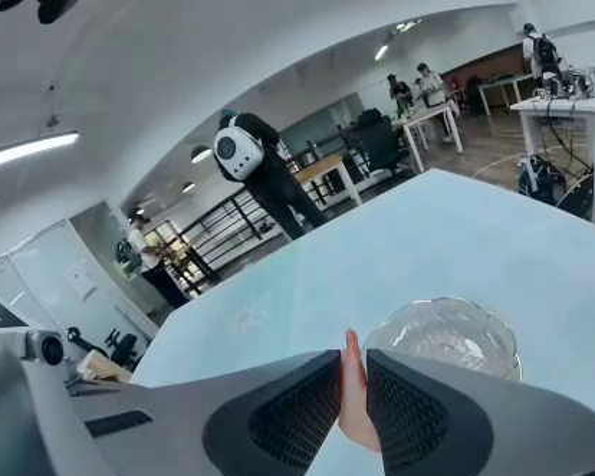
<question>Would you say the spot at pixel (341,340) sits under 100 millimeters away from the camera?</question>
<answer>no</answer>
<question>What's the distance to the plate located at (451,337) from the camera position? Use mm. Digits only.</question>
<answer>174</answer>
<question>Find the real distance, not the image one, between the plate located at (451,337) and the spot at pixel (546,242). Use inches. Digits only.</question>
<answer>7.9</answer>
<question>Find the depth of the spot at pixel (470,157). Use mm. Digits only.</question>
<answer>2071</answer>
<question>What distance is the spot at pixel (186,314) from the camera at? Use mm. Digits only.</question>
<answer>787</answer>
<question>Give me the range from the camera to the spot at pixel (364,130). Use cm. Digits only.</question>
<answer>248.2</answer>
